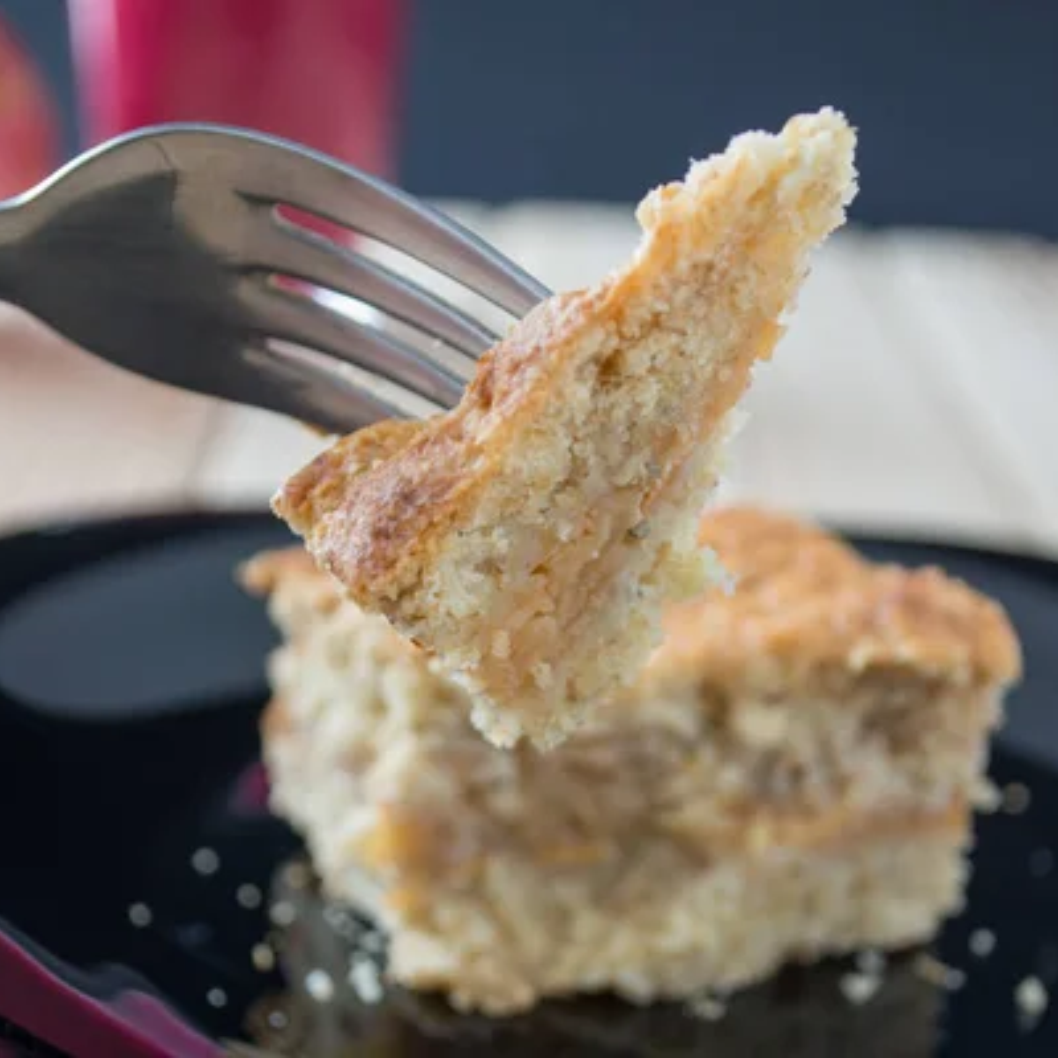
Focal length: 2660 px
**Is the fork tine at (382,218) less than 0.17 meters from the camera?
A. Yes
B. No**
B

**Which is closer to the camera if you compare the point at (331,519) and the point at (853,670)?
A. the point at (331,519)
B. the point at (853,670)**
A

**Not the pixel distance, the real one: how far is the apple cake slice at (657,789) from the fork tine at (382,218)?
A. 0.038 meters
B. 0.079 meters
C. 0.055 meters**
B

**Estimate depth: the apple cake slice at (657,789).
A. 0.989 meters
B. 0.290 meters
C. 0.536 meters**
B

